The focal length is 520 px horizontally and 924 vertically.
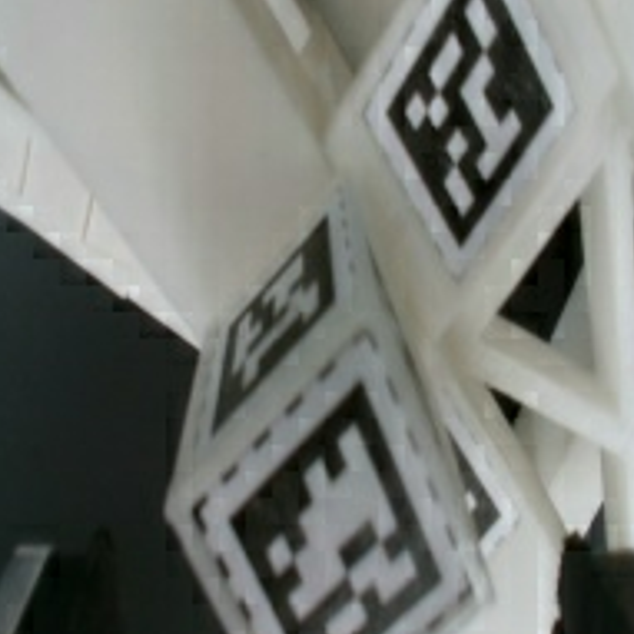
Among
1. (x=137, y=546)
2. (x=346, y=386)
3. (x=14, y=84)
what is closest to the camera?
(x=346, y=386)

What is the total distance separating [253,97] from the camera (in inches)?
3.40

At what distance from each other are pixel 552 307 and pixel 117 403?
17.3cm

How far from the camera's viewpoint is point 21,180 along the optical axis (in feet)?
0.511

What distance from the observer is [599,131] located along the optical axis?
0.097 m

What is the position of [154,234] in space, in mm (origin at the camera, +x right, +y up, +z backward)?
(-28, 8, -91)

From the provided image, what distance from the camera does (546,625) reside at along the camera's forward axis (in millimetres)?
124

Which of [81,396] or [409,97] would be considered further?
[81,396]

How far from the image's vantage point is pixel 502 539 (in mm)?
115

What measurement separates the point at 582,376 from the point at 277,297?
8.0 cm

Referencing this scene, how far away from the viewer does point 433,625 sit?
7.0 cm

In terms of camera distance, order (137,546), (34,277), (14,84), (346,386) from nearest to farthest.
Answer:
(346,386) < (14,84) < (34,277) < (137,546)

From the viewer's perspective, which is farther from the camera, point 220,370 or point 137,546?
point 137,546

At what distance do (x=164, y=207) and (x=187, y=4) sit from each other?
20 mm

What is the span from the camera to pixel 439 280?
97 mm

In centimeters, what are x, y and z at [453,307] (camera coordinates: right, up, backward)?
(2.5, 0.1, -9.8)

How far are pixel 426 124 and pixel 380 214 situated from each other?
0.012 meters

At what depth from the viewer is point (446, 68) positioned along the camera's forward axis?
0.087m

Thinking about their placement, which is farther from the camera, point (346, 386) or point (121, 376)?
point (121, 376)

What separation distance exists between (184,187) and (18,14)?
0.029 meters

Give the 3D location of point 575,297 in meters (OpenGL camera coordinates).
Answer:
(0.097, 0.004, -0.199)

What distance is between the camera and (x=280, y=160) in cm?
8.9
